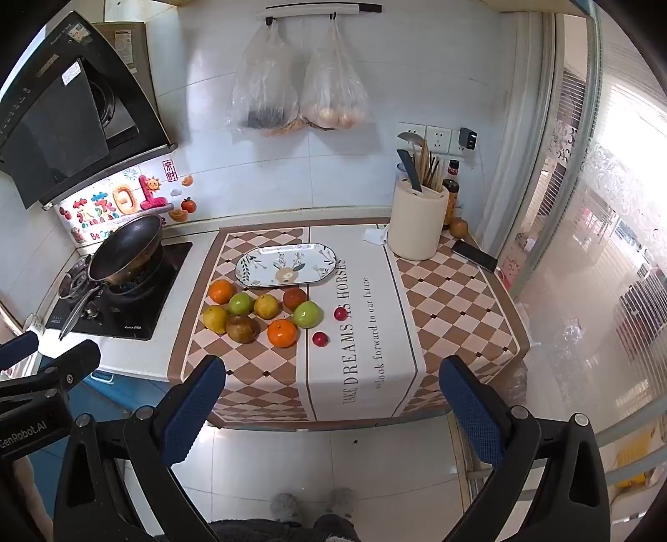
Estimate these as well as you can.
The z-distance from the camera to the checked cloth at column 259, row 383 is 47.7 cm.
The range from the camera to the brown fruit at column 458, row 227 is 75.1 cm.
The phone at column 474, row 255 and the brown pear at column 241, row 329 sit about 68.3 cm from each other.
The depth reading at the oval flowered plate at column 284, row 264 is 69.7 cm.
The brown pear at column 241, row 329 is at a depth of 50.9 cm.
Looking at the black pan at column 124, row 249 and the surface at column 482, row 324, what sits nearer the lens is the surface at column 482, row 324.
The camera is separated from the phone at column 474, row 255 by 70.7 cm.
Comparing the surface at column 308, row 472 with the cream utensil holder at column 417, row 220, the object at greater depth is the surface at column 308, row 472.
